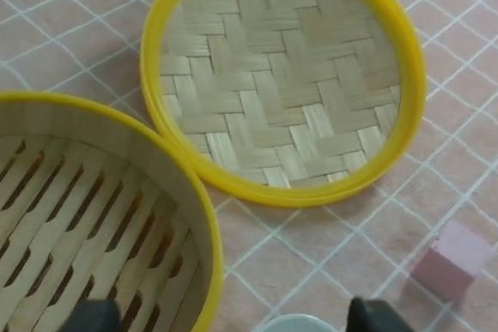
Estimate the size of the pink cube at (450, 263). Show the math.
Real size ≈ 4.9 cm
Endpoints: (432, 290), (472, 233)
Size in pixels = √((472 - 432)² + (290 - 233)²) = 70 px
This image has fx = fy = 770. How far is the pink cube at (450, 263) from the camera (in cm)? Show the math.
Distance from the camera = focal length × real size / size in pixels = 770 × 4.9 / 70 = 53.9 cm
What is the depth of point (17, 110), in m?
0.50
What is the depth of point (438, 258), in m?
0.53
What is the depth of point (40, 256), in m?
0.47
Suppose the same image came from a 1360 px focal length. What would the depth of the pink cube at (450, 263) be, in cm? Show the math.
Distance from the camera = focal length × real size / size in pixels = 1360 × 4.9 / 70 = 95.2 cm
